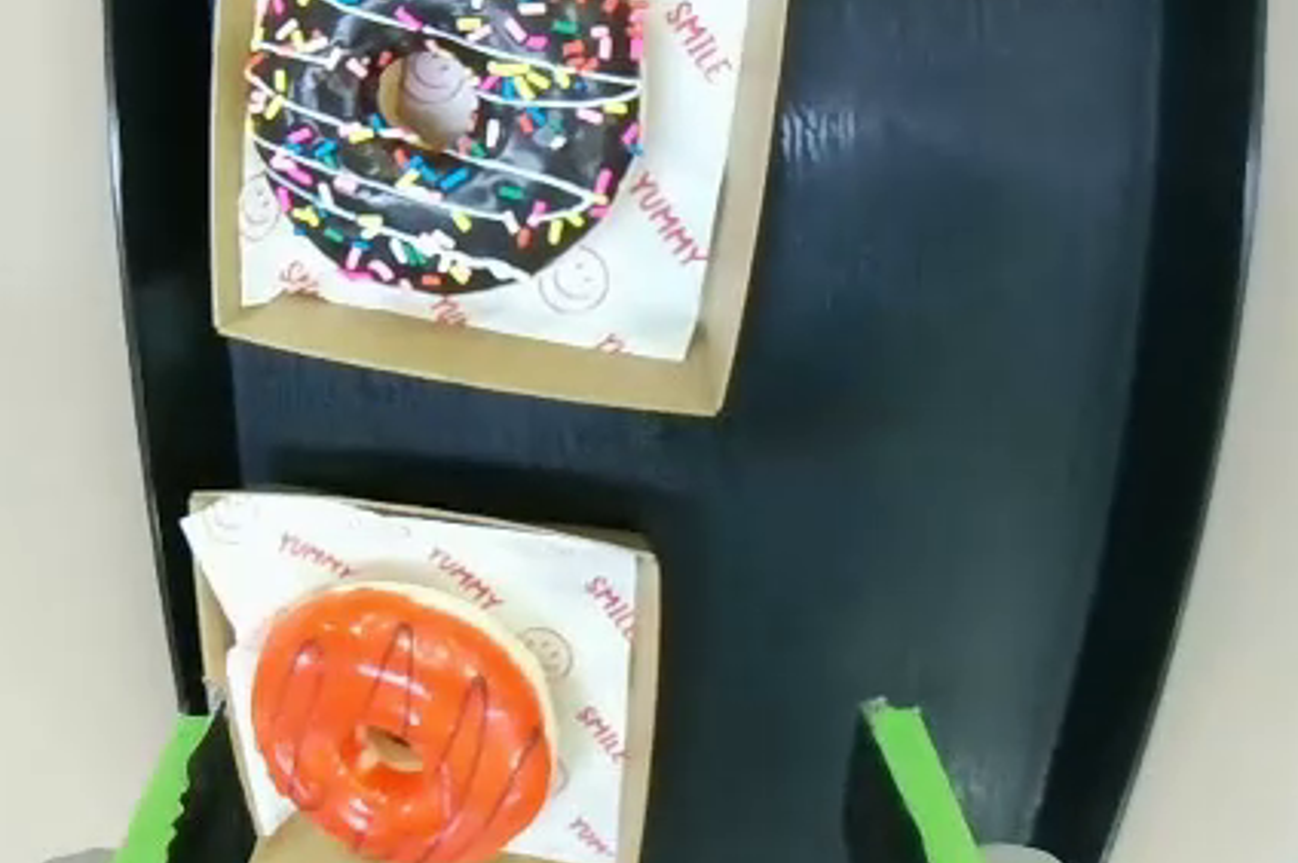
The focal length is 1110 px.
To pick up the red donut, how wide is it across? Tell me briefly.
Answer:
About 8.8 cm, judging by the image.
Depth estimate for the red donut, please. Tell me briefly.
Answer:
29.7 cm, roughly.
